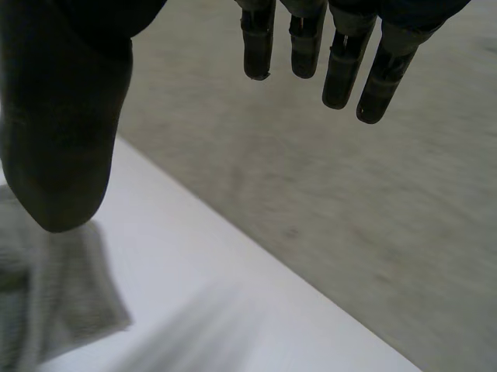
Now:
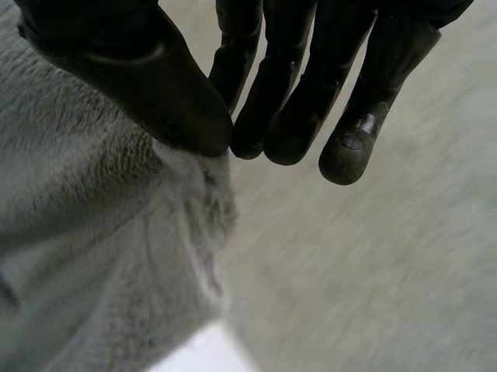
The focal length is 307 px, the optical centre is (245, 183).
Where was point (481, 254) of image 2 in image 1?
out of view
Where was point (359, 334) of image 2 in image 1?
[491, 274]
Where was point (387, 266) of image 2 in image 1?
out of view
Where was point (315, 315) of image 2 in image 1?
[431, 265]
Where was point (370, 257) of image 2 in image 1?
[478, 187]
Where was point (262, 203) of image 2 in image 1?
[335, 165]
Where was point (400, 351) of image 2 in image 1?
out of view
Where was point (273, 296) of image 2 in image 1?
[377, 258]
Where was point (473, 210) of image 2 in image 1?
out of view
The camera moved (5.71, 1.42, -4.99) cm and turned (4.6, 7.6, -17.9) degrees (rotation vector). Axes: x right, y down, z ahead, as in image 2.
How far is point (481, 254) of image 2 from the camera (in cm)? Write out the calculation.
In image 1: out of view, so can't triangulate
Estimated depth ≈ 59.8 cm
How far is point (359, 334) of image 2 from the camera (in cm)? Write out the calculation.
In image 1: (491, 274)
Lens distortion: small
Without the rotation = (491, 274) rotated by (-4.6, -7.6, 17.9) degrees = (398, 355)
Parallax in x = 398 - 359 = 39 px
Pixels from centre = 398 - 245 = 153 px
Depth = (focal length × move right - pixels from centre × move ahead) / parallax = (307 × 5.71 - 153 × (-4.99)) / 39 = (1752.97 - (-763.47)) / 39 = 2516.44 / 39 = 64.5 cm
